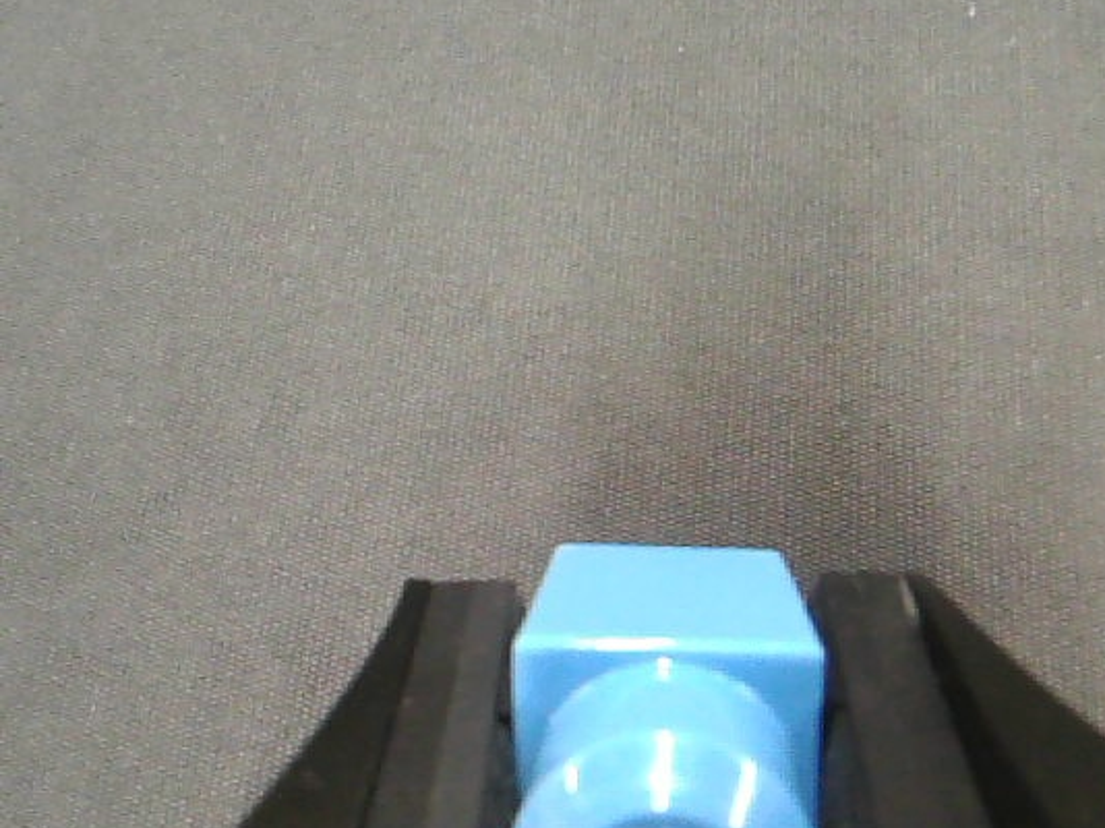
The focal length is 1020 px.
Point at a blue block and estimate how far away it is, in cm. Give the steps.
Position in the image: (665, 663)
Endpoints: (516, 721), (821, 727)
Span in pixels = sqrt((821 - 516)^2 + (727 - 721)^2) = 305 px
Physical span ≈ 2.7 cm
Distance from the camera = focal length * physical span / span in pixels = 1020 * 2.7 / 305 = 9.0 cm
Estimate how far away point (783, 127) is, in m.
0.316
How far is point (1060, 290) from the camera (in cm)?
29.3
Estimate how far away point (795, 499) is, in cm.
27.6
